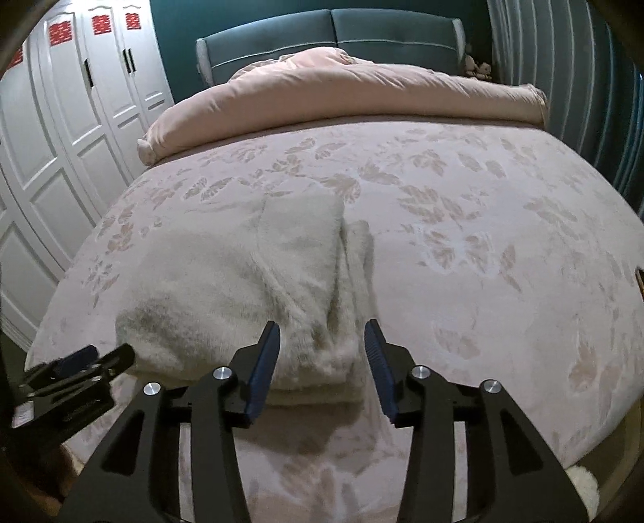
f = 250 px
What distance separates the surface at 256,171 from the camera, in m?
~0.468 m.
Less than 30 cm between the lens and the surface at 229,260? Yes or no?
Yes.
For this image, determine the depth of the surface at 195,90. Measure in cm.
~127.3 cm.
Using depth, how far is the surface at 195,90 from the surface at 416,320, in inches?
~76.5 in.
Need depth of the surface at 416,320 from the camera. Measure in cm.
~20.3 cm.
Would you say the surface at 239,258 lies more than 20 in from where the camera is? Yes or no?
No.
